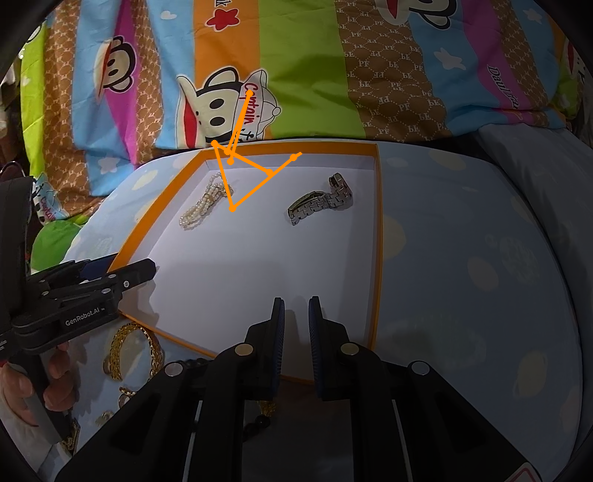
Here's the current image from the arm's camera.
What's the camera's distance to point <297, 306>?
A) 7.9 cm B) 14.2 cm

B

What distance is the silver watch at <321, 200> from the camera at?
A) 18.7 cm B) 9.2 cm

A

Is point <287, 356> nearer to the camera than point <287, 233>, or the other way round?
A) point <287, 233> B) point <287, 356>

B

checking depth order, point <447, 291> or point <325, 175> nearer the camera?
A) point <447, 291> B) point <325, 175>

A

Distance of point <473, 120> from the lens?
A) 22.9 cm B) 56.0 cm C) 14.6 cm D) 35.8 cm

A

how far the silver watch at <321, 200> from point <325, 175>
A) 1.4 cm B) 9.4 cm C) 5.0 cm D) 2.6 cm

C

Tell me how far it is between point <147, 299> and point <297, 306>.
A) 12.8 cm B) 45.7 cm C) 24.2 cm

A

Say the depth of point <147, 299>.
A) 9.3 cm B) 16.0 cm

B

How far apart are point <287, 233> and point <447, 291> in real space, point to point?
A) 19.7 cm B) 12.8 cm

B

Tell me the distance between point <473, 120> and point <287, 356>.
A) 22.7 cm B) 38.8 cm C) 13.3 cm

B

